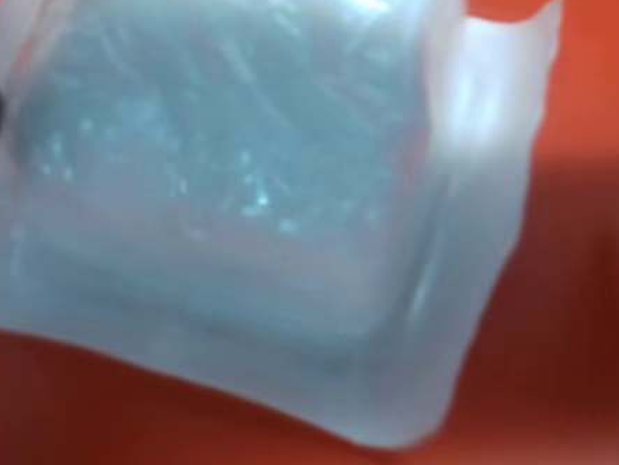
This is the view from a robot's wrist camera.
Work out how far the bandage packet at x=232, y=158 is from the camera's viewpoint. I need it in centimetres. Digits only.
9.7
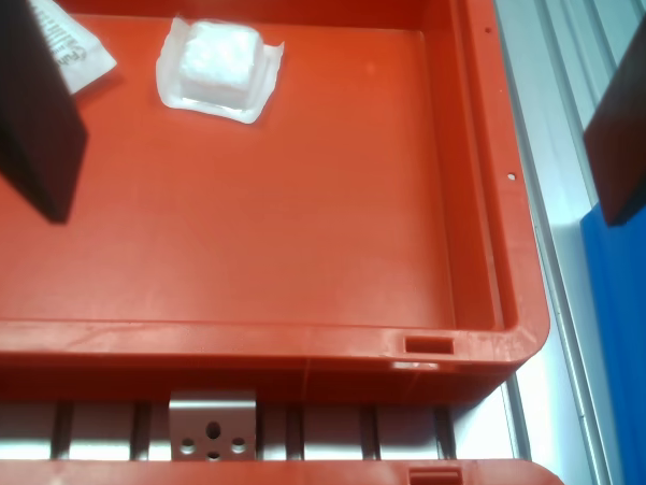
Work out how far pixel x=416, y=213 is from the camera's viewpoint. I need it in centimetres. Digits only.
41.4
